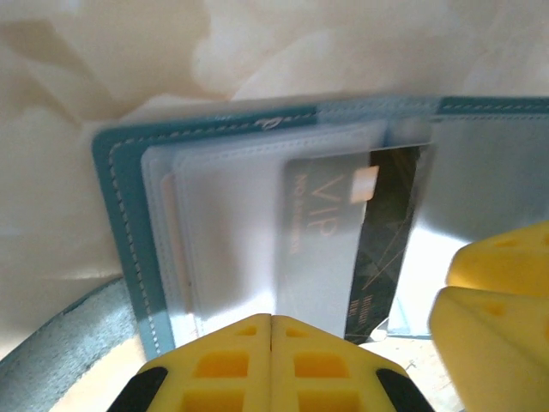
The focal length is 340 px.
Who's closer to the camera, point (147,154) or point (232,308)?
Answer: point (147,154)
Range to point (23,83)? Use mm.
Answer: 66
Estimate, in the real 3D scene, the distance from point (23,83) to point (358,310). Use mm.
Answer: 119
Could you check which is nearer to the camera, point (432,142) or point (528,354)?
Answer: point (528,354)
Compute the depth of point (358,310) in camera coordinates. Use mm.
Answer: 126
How distant is point (432,142) from point (232,308)? Use mm.
Answer: 81
How much distance separates the camera from point (87,312)? Use mm.
Answer: 92
For the log: distance between point (87,312) and point (528,354)? Use mm.
Answer: 103
